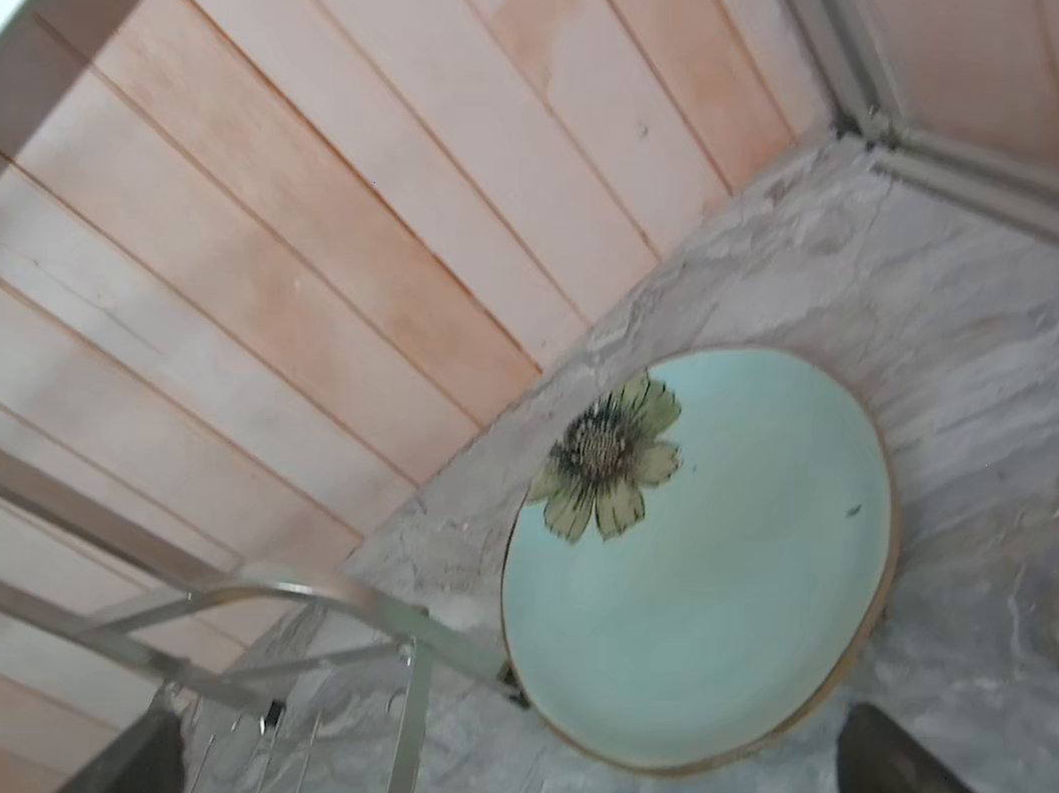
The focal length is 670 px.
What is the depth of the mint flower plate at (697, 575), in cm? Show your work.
True size ≈ 19.0 cm
Edge pixels: (580, 748), (816, 368)
Size in the image = √((816 - 580)² + (748 - 368)²) = 447 px
Depth = focal length · true size / size in the image = 670 · 19.0 / 447 = 28.5 cm
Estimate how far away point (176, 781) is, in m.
0.081
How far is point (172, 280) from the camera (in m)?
0.445
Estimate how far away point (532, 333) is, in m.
0.511
